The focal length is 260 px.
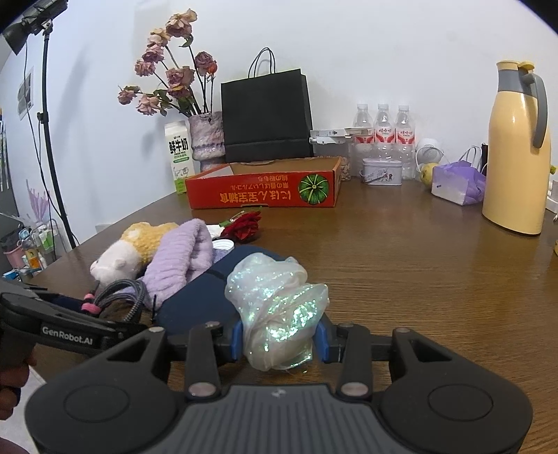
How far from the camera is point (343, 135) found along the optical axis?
23.47 inches

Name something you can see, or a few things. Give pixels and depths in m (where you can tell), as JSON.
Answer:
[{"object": "red fabric rose", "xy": [244, 225], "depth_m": 0.352}, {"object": "yellow thermos", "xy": [515, 149]}, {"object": "black paper bag", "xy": [266, 118], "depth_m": 0.654}]

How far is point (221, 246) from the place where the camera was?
0.328m

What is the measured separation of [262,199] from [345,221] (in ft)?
0.596

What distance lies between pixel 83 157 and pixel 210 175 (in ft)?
3.318

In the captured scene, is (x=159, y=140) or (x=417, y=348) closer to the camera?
(x=417, y=348)

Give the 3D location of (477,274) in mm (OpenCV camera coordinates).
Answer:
(230, 26, 236)

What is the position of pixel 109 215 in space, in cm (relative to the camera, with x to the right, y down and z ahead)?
(-90.3, -19.2, 114.8)

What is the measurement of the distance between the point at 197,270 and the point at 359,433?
23.0cm

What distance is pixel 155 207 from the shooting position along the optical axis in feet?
2.178

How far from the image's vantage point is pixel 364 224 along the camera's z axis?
39.3cm

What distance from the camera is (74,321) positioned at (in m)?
0.123

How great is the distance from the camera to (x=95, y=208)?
1163mm

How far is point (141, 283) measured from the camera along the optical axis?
8.64 inches

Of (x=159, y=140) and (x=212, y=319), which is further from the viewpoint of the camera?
(x=159, y=140)

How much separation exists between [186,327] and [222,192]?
40.3cm

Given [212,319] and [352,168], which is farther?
[352,168]

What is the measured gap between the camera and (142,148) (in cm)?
92.3
